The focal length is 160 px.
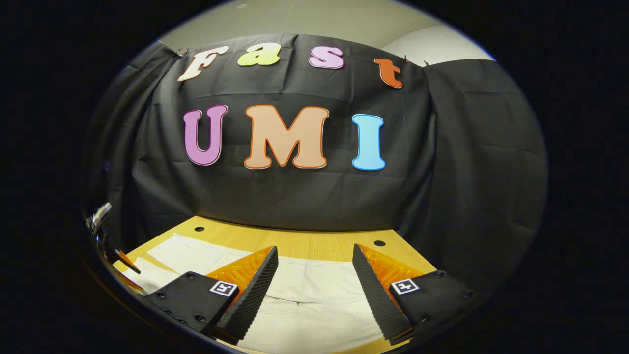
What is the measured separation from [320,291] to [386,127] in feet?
2.61

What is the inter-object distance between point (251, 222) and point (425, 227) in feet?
3.20

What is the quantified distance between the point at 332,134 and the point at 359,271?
0.61 metres

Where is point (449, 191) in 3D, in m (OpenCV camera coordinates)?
(0.723, 0.064, 0.623)

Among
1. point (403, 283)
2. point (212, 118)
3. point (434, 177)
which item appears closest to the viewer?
point (403, 283)

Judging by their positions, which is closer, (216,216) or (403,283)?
(403,283)

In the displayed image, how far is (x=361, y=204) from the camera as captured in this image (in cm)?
69.5

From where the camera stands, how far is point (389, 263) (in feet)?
0.35

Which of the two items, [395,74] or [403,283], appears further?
[395,74]

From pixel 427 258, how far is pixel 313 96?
118.1cm

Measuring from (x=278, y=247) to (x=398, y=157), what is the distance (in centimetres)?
70.6

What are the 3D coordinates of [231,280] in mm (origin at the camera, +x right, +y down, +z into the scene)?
(-59, 80, 79)

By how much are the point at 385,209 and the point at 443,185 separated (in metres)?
0.39

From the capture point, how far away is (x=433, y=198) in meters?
0.73

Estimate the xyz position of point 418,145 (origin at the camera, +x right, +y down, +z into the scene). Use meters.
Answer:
(0.547, -0.217, 0.690)

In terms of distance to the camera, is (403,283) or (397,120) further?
(397,120)

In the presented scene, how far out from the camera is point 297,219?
2.265ft

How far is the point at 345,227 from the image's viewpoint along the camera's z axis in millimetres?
720

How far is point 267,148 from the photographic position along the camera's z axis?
607 millimetres

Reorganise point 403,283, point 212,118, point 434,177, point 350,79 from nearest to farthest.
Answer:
point 403,283 → point 212,118 → point 350,79 → point 434,177

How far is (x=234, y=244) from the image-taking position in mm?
510

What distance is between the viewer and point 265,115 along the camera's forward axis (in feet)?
1.88

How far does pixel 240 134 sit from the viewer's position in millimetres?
571
